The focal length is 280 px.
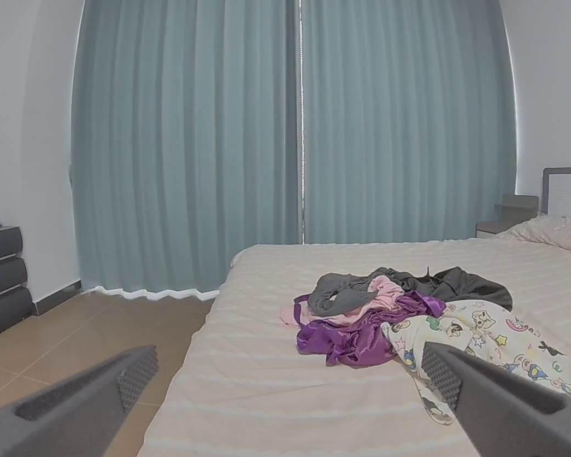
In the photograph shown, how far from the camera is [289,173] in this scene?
5.707 feet

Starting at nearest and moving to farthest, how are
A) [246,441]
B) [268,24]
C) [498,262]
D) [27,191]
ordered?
[246,441], [498,262], [27,191], [268,24]

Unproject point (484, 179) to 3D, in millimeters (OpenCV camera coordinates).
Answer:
(1480, -345, 1819)

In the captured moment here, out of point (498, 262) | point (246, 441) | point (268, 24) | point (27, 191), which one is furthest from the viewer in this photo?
point (268, 24)

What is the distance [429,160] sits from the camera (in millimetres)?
1772

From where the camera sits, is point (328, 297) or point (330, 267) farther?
point (330, 267)

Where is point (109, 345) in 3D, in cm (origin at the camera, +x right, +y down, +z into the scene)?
(-88.5, 59.8, 124.3)

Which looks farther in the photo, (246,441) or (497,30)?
(497,30)

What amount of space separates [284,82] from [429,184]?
3.890ft

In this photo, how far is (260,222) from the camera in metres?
1.802

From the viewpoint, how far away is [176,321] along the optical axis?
1.567 meters

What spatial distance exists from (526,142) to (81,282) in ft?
11.512

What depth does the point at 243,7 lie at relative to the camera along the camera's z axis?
1562 mm

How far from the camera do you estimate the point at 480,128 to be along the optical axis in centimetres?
174.8

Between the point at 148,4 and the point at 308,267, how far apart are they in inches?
81.39

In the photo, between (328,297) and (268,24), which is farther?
(268,24)

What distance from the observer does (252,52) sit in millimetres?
1619

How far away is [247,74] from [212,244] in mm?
1124

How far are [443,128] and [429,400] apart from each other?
1880 mm

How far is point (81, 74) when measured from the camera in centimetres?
159.3

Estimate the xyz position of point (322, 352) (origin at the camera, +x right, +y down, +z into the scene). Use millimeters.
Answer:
(70, 240, 524)

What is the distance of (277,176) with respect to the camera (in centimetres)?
175.6

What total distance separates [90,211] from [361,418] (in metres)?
2.081
